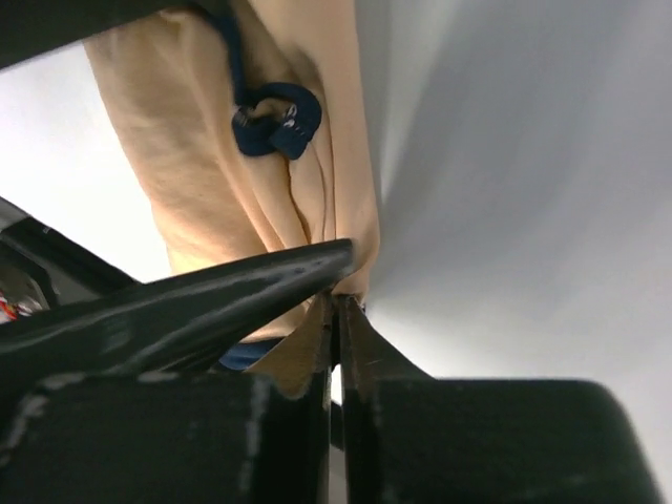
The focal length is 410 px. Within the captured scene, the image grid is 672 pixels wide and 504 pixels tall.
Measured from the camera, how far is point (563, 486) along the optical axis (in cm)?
2.9

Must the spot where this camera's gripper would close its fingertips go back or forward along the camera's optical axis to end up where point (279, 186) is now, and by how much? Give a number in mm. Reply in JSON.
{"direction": "back", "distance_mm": 24}

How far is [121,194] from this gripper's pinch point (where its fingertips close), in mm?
126

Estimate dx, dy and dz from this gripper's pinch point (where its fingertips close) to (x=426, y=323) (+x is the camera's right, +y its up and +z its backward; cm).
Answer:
(3.6, -1.1, -0.7)

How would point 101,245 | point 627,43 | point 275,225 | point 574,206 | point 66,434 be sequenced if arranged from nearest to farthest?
point 66,434 → point 627,43 → point 574,206 → point 275,225 → point 101,245

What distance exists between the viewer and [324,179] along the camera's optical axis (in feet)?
0.400

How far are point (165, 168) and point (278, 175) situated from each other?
0.147 ft

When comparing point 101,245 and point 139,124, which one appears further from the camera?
point 101,245

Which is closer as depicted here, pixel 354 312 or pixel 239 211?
pixel 354 312

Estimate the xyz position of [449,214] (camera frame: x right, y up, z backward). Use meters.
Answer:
(0.035, 0.011, -0.127)

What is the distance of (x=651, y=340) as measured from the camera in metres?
0.119

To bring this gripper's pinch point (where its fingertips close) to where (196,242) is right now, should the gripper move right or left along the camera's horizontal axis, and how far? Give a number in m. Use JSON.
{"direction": "left", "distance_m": 0.051}

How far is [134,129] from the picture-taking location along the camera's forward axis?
13.6cm

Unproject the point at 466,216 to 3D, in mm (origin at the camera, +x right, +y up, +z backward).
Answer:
(40, 10, -125)

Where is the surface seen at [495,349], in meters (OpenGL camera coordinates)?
(0.057, -0.036, -0.148)

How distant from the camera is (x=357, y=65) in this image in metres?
0.108

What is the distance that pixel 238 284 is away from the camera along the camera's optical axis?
81 millimetres

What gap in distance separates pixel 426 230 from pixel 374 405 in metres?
0.102

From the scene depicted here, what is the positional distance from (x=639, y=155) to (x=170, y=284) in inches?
4.25

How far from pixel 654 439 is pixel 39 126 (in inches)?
11.45

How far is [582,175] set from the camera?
10.3cm

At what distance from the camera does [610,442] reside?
31 mm

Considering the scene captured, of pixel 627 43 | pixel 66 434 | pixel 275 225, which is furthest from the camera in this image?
pixel 275 225

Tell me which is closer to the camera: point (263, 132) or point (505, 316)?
point (263, 132)

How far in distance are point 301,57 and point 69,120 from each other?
139mm

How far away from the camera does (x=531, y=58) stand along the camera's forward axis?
0.310ft
